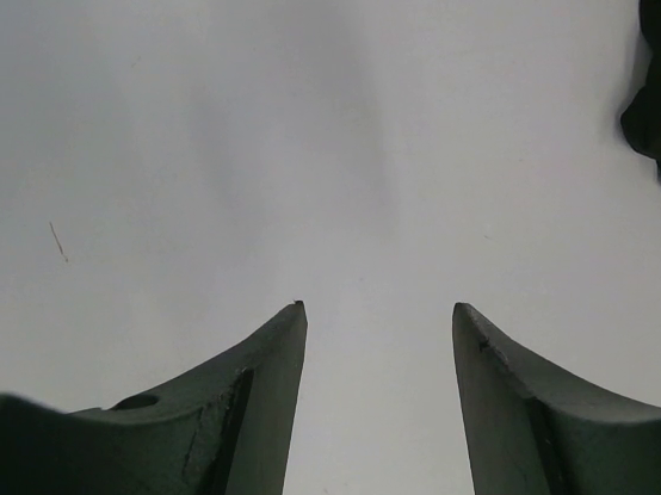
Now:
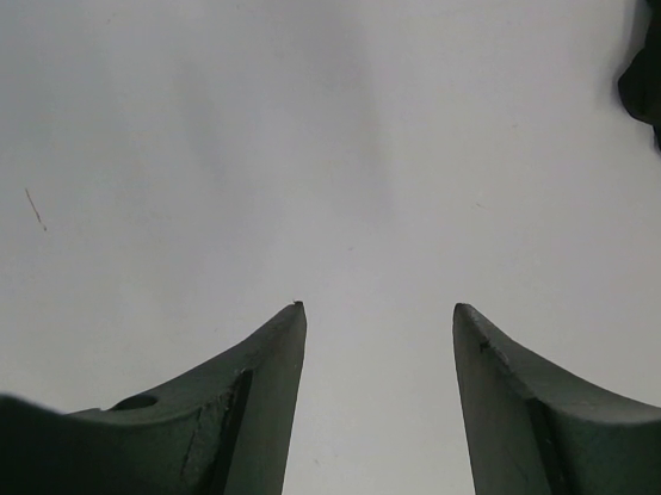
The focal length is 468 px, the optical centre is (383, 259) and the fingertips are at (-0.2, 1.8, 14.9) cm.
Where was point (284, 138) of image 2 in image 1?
[294, 163]
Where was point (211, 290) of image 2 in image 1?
[220, 308]
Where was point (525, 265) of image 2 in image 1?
[530, 289]
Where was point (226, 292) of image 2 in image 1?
[234, 310]
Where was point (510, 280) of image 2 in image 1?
[515, 303]
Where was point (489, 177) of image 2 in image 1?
[496, 205]
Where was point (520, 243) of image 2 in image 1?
[526, 269]
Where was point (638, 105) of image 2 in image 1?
[641, 140]
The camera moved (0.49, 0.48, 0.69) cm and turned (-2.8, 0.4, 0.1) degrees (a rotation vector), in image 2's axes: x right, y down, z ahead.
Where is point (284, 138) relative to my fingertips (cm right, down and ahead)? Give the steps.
Same point in image 1: (294, 163)
Lens distortion: small
Without the rotation = (294, 163) rotated by (2.8, -0.4, -0.1) degrees = (289, 139)
Shift in x = 289 − 284 = 5 px, too small to triangulate
Depth by eye ≈ 27.7 cm
Right of the camera = (x − centre x) × depth ÷ focal length = (284 − 383) × 27.7 ÷ 468 = -5.9 cm
Down from the camera = (y − centre y) × depth ÷ focal length = (138 − 259) × 27.7 ÷ 468 = -7.2 cm
From the fingertips = (right, down, depth) − fingertips = (-5.9, -7.2, 27.7) − (-0.2, 1.8, 14.9) = (-5.7, -9.0, 12.8) cm
Between the fingers? no
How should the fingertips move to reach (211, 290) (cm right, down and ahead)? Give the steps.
Same point in image 1: (220, 308)
Lens distortion: small
Without the rotation = (220, 308) rotated by (2.8, -0.4, -0.1) degrees = (217, 285)
Shift in x = 217 − 211 = 6 px, too small to triangulate
Depth by eye ≈ 29.6 cm
Right of the camera = (x − centre x) × depth ÷ focal length = (211 − 383) × 29.6 ÷ 468 = -10.9 cm
Down from the camera = (y − centre y) × depth ÷ focal length = (290 − 259) × 29.6 ÷ 468 = 2.0 cm
From the fingertips = (right, down, depth) − fingertips = (-10.9, 2.0, 29.6) − (-0.2, 1.8, 14.9) = (-10.7, 0.2, 14.7) cm
Between the fingers? no
